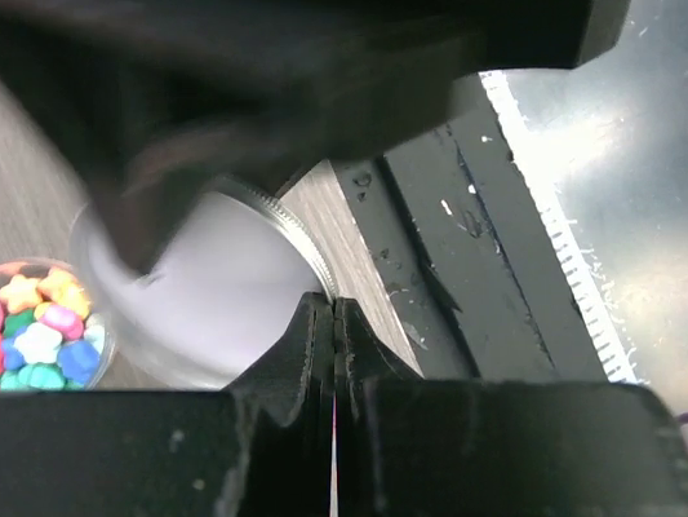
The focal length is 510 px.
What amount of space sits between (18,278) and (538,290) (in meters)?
0.366

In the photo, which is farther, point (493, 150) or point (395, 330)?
point (493, 150)

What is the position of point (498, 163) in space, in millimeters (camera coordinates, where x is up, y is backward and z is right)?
(77, -408, 125)

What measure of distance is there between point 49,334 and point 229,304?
6.59 inches

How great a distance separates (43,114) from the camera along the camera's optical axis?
103 mm

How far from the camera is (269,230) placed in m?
0.141

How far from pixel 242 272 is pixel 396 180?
0.834ft

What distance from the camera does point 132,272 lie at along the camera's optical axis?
0.131 metres

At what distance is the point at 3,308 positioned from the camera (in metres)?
0.293

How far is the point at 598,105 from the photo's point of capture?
0.442 meters

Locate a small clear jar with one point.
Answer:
(21,335)

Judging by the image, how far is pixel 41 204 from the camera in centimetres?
31.8

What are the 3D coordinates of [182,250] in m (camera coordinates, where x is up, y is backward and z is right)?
(0.003, -0.151, -0.048)

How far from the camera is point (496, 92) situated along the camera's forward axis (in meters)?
0.415

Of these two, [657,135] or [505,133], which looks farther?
[657,135]

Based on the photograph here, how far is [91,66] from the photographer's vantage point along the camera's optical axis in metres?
0.087

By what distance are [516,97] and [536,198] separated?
8.7 cm
